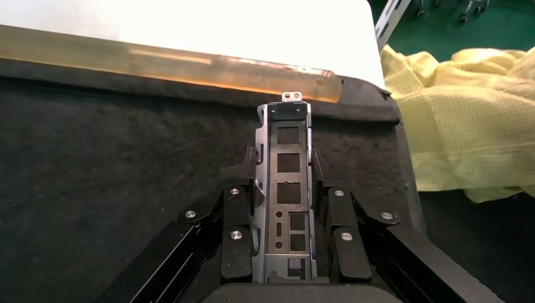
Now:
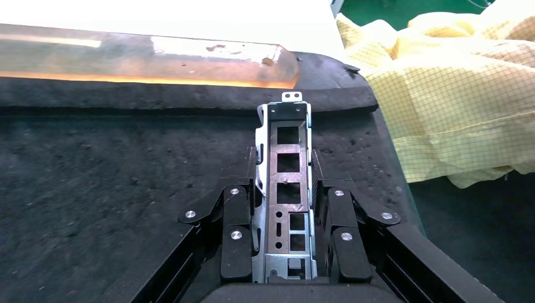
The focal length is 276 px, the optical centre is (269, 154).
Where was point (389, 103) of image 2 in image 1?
[416, 123]
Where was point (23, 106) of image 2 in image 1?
[169, 96]
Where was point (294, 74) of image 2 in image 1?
[338, 92]
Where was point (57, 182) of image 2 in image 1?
[184, 143]
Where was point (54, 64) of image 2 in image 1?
[184, 72]
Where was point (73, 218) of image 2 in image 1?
[191, 165]
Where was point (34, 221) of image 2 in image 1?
[171, 163]
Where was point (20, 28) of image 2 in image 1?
[167, 49]
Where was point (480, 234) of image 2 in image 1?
[489, 245]
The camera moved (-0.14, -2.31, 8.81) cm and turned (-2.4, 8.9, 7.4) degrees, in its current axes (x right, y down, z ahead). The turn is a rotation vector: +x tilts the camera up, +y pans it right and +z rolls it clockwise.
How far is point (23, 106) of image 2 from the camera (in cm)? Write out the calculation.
Same point in image 1: (169, 96)
Lens distortion: small
Corrected for the turn = (169, 96) rotated by (2.4, -8.9, -7.4) degrees = (108, 96)
Disparity in x = 108 - 23 = 85 px
Pixels from centre = 108 - 269 = -161 px
Depth = (focal length * move right - pixels from centre * move ahead) / disparity = (276 * (-0.14) - (-161) * 8.81) / 85 = (-38.64 - (-1418.41)) / 85 = 1379.77 / 85 = 16.2 cm
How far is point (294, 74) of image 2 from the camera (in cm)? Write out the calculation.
Same point in image 1: (338, 92)
Lens distortion: small
Corrected for the turn = (338, 92) rotated by (2.4, -8.9, -7.4) degrees = (285, 76)
Disparity in x = 285 - 294 = -9 px, too small to triangulate
Depth by eye: about 21.9 cm
